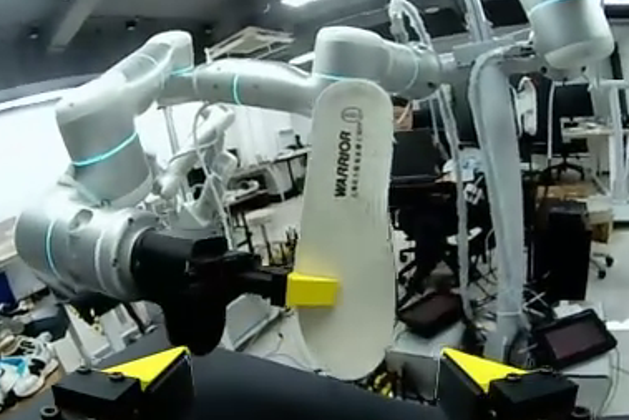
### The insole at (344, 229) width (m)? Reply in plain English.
I'd estimate 0.071 metres.

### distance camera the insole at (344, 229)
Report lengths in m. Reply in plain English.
I'd say 0.277 metres.

